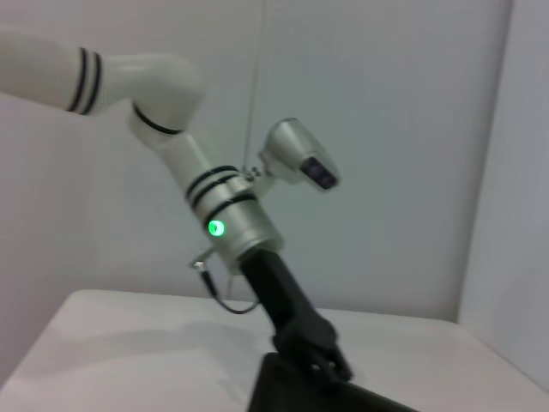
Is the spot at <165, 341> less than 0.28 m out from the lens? no
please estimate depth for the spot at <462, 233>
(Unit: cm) 80.0 cm
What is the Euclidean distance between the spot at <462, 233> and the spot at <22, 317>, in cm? 64.6 cm
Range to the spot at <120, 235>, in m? 0.713 m
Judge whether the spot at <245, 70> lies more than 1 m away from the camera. no
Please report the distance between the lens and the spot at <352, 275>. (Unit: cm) 78.6 cm
